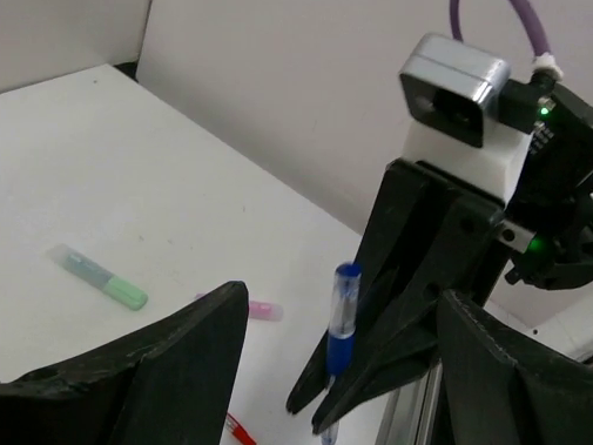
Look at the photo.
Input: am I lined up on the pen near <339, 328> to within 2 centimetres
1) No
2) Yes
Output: 1) No
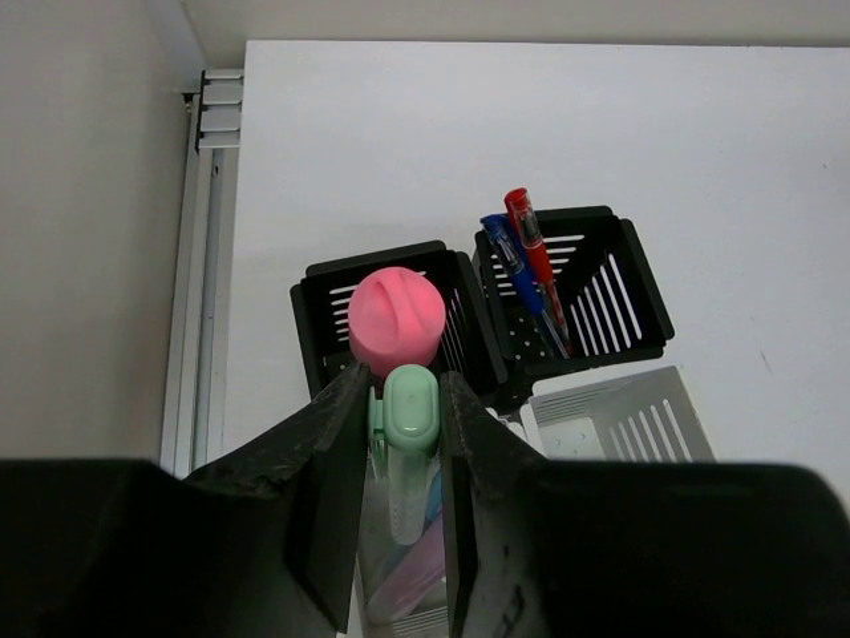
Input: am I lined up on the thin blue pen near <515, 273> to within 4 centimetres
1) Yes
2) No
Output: 2) No
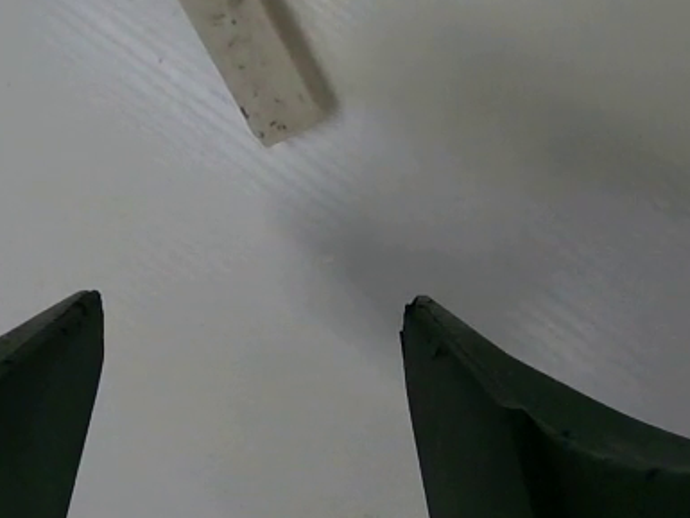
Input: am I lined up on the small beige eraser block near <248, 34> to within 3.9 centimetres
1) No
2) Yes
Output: 2) Yes
